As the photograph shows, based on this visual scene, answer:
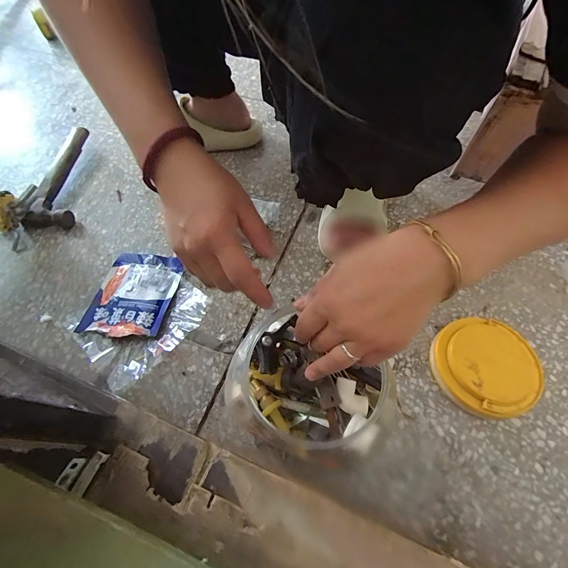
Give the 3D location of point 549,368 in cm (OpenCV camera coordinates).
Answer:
(33.5, 10.6, 38.5)

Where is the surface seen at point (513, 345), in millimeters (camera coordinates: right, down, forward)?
(282, 76, 375)

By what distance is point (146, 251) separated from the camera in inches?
18.95

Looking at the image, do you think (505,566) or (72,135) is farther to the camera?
(72,135)

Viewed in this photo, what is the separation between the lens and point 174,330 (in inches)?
15.63

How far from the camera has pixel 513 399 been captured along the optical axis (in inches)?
13.53

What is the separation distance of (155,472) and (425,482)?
277mm

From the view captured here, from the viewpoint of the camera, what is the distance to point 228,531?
21.0 centimetres

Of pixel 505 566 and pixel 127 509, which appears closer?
pixel 127 509

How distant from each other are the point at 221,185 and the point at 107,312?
0.29 meters

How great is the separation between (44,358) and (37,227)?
23.6 centimetres

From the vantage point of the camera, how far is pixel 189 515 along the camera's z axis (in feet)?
0.70

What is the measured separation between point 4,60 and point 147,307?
91.6 cm

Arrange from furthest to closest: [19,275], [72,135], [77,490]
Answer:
[72,135], [19,275], [77,490]

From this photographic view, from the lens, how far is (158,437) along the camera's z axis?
0.794 ft

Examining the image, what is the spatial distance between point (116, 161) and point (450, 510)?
2.387 feet

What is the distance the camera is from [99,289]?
44.2 cm

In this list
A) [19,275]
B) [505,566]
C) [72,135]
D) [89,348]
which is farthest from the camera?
[72,135]

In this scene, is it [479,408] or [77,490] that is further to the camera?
[479,408]

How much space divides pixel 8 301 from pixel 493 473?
65.3 centimetres

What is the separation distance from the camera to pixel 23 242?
0.49 meters

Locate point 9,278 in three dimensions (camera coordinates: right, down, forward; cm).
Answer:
(-41.0, -0.8, 45.6)

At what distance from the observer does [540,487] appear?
0.32 meters
